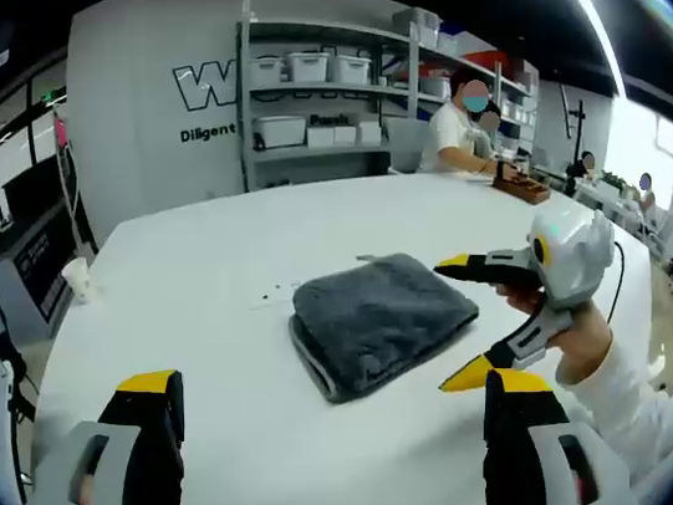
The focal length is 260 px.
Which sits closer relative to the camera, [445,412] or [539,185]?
[445,412]

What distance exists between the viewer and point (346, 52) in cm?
222.5

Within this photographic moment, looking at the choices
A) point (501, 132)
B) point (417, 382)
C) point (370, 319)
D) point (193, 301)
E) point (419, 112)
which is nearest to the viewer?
point (417, 382)

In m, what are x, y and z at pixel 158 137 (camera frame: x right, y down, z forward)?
(-1.613, -1.064, 1.838)

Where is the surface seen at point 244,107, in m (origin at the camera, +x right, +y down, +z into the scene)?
(-0.653, -1.043, 1.606)

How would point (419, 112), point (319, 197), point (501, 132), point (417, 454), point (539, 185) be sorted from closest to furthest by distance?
point (417, 454), point (319, 197), point (539, 185), point (419, 112), point (501, 132)

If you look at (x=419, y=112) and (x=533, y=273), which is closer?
(x=533, y=273)

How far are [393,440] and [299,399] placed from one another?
0.121 meters

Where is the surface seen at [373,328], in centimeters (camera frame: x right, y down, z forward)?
(4.9, 9.9, 33.1)

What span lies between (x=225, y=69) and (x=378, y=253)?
2.384m

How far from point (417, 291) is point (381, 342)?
120 mm

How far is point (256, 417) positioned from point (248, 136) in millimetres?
1906

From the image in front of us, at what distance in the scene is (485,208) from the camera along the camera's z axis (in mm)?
859

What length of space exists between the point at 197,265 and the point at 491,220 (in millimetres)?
859

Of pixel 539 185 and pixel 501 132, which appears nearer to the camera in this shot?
pixel 539 185

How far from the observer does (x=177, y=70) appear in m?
1.621

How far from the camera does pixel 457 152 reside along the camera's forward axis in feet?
4.004

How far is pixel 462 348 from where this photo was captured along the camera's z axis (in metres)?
0.339

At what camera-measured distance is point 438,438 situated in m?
0.226

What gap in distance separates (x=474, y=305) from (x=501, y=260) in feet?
0.461

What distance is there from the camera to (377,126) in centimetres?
240.0

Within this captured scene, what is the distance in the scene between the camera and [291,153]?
6.562 ft

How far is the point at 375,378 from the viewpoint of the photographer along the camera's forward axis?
0.288m
